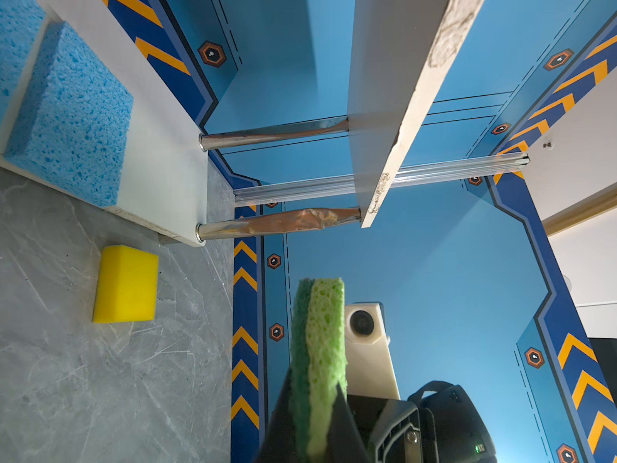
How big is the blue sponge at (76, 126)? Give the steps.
True span ≈ 11.9 cm
Edge pixels: (57, 186), (99, 60)
Span in the image = √((99 − 57)² + (186 − 60)²) = 133 px
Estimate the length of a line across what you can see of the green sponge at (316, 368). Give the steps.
True span ≈ 1.7 cm
Edge pixels: (291, 368), (345, 369)
Span in the image = √((345 − 291)² + (369 − 368)²) = 54 px
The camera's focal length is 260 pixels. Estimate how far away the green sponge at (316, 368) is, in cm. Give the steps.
Depth = focal length × true span / span in the image = 260 × 1.7 / 54 = 8.2 cm
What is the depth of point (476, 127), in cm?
69.9
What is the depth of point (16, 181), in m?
0.23
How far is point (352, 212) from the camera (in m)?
0.41
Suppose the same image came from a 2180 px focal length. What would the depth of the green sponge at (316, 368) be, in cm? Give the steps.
Depth = focal length × true span / span in the image = 2180 × 1.7 / 54 = 68.6 cm
